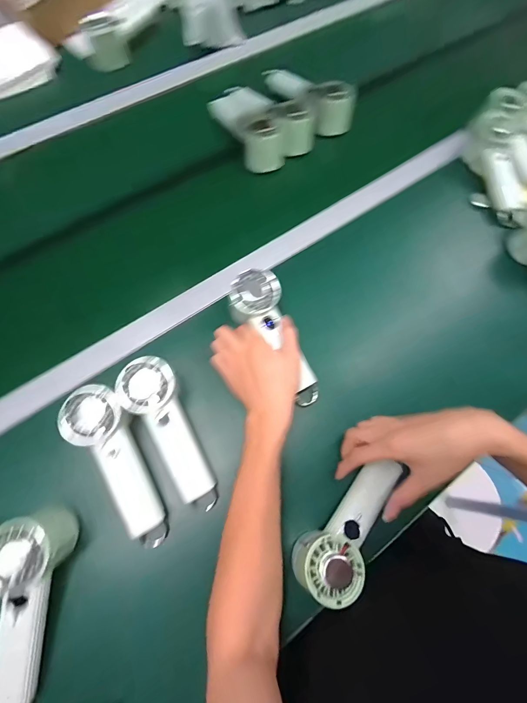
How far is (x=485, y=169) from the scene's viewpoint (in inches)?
23.17

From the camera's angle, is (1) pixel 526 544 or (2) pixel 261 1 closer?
(2) pixel 261 1

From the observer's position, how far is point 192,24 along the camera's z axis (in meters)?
0.629

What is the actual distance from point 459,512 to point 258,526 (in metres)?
1.091

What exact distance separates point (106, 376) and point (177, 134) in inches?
23.59

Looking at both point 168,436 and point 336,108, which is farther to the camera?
point 336,108

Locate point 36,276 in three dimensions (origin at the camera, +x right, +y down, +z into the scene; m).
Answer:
(-0.426, -0.142, 0.602)

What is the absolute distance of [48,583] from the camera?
0.343m

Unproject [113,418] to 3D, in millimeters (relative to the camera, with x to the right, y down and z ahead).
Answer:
(-173, 78, 370)

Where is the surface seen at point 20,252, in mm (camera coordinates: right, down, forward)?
(-443, -181, 585)

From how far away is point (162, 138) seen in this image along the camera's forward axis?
700mm

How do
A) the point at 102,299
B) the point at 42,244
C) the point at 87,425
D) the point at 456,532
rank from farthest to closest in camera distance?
the point at 456,532 > the point at 102,299 > the point at 42,244 > the point at 87,425

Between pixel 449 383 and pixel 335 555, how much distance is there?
41.1cm

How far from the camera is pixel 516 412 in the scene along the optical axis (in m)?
0.518

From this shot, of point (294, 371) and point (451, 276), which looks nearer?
point (294, 371)

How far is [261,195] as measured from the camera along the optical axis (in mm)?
717

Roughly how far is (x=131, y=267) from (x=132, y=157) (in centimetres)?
23.1

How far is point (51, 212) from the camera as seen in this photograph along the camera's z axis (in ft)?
2.079

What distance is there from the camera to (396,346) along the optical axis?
2.192 ft

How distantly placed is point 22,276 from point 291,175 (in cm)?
55.6

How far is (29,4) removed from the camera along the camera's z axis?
61.3cm

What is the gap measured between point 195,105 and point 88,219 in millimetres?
335

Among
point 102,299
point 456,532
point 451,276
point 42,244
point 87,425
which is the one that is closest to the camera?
point 87,425
